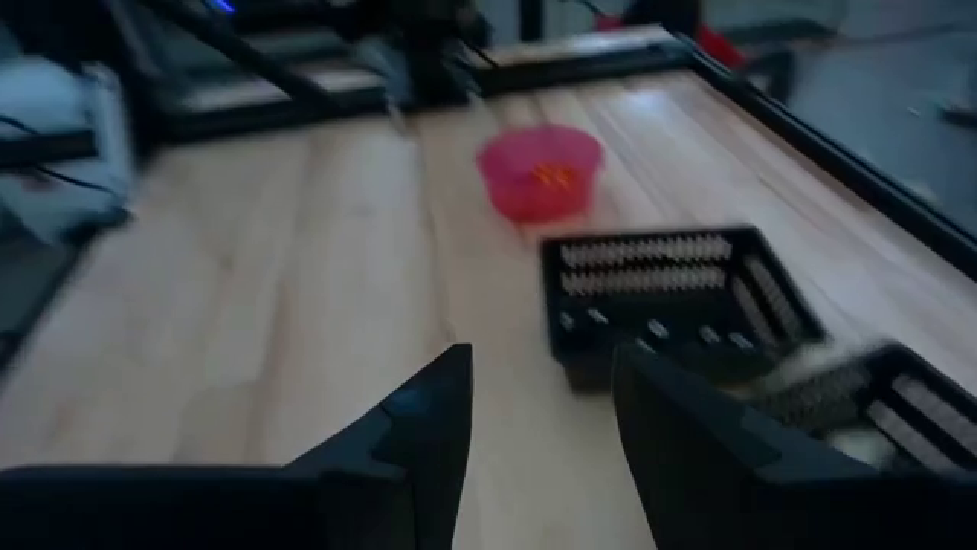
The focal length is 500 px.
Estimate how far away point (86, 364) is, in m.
0.371
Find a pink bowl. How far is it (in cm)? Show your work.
Location: (541, 161)
Edges: (488, 184), (602, 162)
Apparent size = sqrt((602 - 488)^2 + (184 - 162)^2) = 116 px
True size: about 10.7 cm
Distance from the camera = focal length * true size / apparent size = 500 * 10.7 / 116 = 46.1 cm
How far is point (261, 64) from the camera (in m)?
0.604
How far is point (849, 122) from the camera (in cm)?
203.9
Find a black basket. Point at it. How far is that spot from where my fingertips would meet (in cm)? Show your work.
Where the fingertips would meet: pixel (542, 361), depth: about 10.9 cm
Black basket: pixel (687, 292), depth: about 36.9 cm
Forward = object depth - fingertip depth = 36.9 - 10.9 = 26.0 cm
Right of the fingertips: about 13.4 cm
Down from the fingertips: about -0.6 cm
Straight-line distance = sqrt(forward^2 + right^2 + down^2) = sqrt(26.0^2 + 13.4^2 + (-0.6)^2) = 29.3 cm
